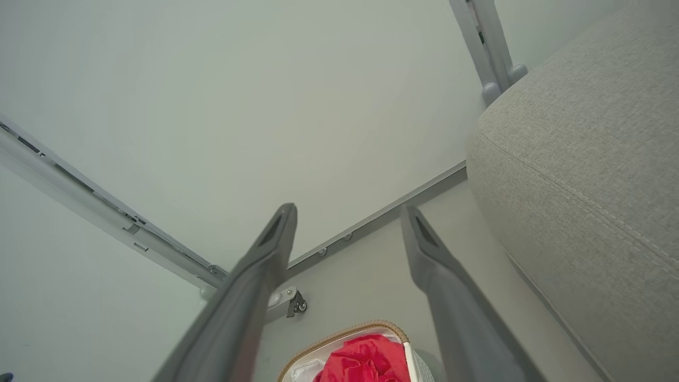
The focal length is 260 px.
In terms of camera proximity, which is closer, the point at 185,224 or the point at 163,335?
the point at 163,335

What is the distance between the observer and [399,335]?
1.365ft

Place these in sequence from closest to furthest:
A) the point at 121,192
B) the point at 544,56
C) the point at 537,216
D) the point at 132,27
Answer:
the point at 537,216 → the point at 132,27 → the point at 544,56 → the point at 121,192

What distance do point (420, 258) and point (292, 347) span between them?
31.55 inches

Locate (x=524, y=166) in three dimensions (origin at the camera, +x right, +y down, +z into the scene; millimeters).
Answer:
(205, -26, 282)

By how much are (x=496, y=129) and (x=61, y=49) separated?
827 millimetres

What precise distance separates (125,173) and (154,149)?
0.123 m

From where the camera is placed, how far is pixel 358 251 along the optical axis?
2.783 ft

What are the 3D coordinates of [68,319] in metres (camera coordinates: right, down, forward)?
(-0.535, 0.256, 0.483)

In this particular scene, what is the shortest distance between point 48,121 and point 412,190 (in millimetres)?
939

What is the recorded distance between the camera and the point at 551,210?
0.247 m

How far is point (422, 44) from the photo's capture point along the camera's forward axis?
565 mm

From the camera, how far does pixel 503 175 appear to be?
31.4cm

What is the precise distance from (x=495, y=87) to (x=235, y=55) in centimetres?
59.5

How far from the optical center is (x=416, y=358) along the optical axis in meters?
0.389

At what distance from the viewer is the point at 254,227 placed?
2.647 feet

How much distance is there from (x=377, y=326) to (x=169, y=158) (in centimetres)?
63.7

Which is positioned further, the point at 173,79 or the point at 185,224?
the point at 185,224

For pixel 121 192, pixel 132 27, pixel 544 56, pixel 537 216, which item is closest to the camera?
pixel 537 216

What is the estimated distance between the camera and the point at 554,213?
0.244 m

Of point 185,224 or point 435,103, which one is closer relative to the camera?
point 435,103

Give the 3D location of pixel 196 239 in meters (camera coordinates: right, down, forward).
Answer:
(-0.454, 0.157, 0.818)

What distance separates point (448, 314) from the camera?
0.067m
